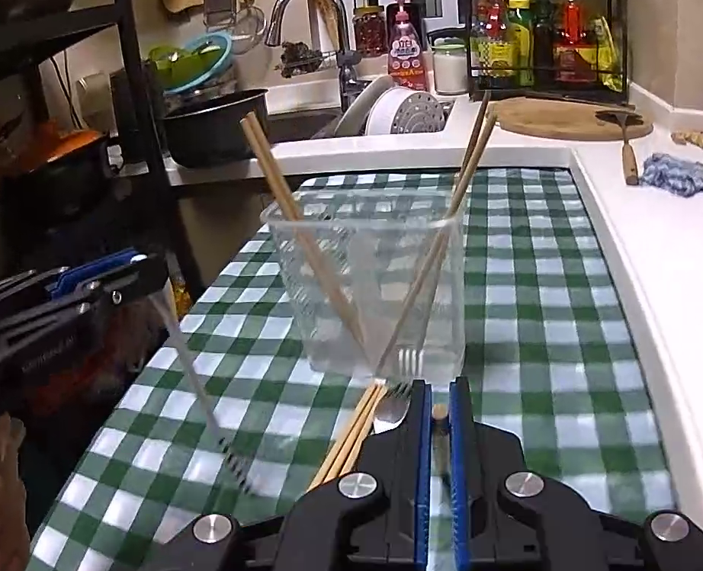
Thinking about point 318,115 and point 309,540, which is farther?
point 318,115

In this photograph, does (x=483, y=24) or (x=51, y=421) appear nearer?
(x=51, y=421)

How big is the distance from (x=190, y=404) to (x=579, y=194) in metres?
0.614

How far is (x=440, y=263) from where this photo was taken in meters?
0.328

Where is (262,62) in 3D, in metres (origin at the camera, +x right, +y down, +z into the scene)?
(-0.301, -0.686, 1.330)

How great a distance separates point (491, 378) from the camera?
377 mm

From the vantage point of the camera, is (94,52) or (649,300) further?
(94,52)

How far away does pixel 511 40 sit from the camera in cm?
98.7

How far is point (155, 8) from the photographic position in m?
1.255

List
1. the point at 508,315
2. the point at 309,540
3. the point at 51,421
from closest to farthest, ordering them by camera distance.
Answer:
the point at 309,540 → the point at 508,315 → the point at 51,421

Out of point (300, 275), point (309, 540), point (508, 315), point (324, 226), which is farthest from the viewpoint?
point (508, 315)

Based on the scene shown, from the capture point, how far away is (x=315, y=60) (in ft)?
3.703

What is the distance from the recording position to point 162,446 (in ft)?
1.215

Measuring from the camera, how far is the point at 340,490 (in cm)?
7.9

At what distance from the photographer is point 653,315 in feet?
1.052

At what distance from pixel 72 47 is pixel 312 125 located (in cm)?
72.8

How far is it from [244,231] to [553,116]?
67.6cm

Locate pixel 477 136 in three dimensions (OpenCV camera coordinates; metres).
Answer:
(0.080, -0.098, 0.286)

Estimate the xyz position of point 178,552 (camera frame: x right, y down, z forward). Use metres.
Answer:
(-0.030, 0.043, 0.065)

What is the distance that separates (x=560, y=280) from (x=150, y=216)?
864 millimetres

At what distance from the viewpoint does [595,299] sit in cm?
43.7

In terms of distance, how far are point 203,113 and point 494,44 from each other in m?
0.699

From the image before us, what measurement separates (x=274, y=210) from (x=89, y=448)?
0.938 feet
